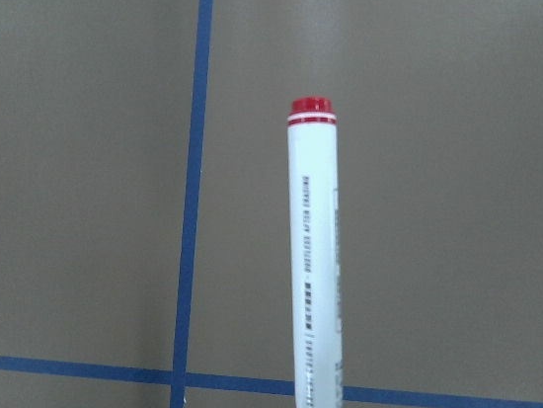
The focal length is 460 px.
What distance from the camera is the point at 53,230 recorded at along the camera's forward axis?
1.117 feet

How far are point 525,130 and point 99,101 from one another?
0.308 meters

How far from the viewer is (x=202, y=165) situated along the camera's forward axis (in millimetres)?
334

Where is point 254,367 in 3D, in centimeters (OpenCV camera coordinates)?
(-1.2, 11.7, 33.0)

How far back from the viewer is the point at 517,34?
0.319 metres

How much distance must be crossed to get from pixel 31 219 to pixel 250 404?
208mm

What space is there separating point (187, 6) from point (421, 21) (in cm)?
17.0

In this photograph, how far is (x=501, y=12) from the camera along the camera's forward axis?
320 mm

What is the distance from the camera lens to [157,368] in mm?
334

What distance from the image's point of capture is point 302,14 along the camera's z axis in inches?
12.99

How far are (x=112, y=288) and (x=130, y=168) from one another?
8.9 centimetres

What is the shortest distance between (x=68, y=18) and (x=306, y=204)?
0.988 ft

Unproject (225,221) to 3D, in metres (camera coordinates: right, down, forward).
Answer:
(-0.033, 0.013, 0.333)

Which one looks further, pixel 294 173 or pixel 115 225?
pixel 115 225

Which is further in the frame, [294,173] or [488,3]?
[488,3]

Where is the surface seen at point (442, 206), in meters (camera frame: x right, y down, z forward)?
(0.122, 0.002, 0.322)

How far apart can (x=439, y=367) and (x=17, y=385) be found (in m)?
0.305

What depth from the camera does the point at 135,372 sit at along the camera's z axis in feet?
1.100

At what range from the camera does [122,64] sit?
33.8 centimetres

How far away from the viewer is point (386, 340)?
0.324 meters
